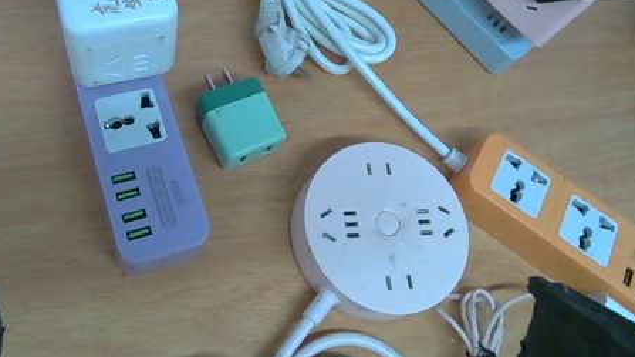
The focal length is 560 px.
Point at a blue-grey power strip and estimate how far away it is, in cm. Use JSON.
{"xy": [483, 43], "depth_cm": 40.6}
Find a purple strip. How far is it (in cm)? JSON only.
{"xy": [138, 168], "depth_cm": 30.0}
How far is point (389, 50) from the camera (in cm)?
38.5
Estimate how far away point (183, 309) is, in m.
0.302
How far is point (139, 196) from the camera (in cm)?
29.3
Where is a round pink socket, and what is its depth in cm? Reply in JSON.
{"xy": [380, 226], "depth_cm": 31.6}
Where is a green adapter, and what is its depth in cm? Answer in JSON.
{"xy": [240, 120], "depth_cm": 33.0}
